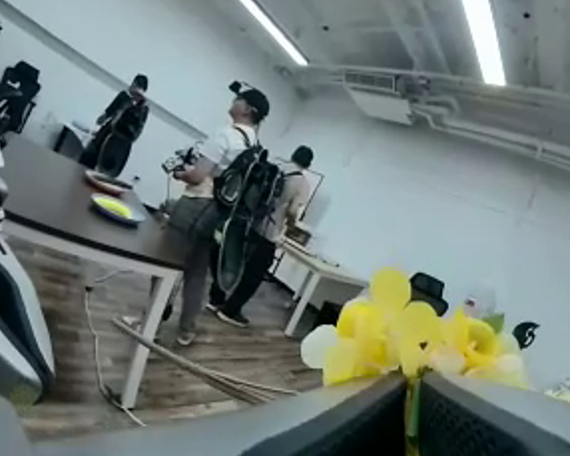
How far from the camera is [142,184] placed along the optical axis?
525.8cm

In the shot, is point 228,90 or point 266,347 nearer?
point 266,347

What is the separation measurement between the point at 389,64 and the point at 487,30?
8.463 ft

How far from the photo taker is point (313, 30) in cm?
429.1

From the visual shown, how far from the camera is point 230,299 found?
3.025 meters

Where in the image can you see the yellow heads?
(399, 333)

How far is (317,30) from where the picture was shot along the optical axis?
4.255 metres

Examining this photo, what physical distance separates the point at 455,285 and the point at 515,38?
2.977m

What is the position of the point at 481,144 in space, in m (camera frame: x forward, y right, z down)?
(3.351, 2.525, -1.163)

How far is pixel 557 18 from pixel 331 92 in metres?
4.354

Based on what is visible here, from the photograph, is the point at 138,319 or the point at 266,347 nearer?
the point at 138,319

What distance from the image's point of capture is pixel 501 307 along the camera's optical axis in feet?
8.601

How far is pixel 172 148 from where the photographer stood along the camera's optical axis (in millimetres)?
5325

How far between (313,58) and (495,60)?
365.2cm

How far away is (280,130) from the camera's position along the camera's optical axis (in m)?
6.220

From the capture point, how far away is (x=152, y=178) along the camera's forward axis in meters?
5.322

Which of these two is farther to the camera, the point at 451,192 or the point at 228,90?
the point at 228,90

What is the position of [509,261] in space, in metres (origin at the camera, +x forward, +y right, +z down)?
(2.699, 2.418, 0.407)
